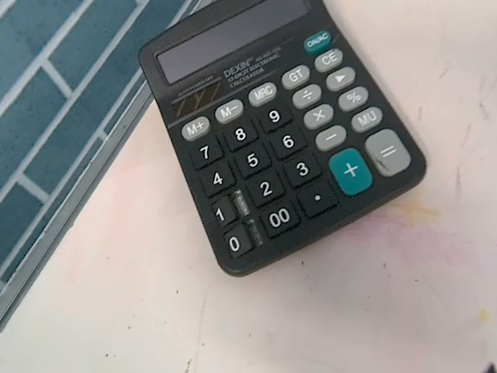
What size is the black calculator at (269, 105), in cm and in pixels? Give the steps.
Actual size: about 15.0 cm
Opposite edges: (217, 1), (332, 231)
Size in pixels = sqrt((332 - 217)^2 + (231 - 1)^2) = 257 px
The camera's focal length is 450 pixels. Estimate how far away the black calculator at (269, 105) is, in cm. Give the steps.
Depth = focal length * actual size / size in pixels = 450 * 15.0 / 257 = 26.3 cm
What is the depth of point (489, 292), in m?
0.207
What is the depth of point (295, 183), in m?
0.239
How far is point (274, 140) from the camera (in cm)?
25.0
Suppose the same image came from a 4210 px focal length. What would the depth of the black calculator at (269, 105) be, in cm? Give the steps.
Depth = focal length * actual size / size in pixels = 4210 * 15.0 / 257 = 245.7 cm
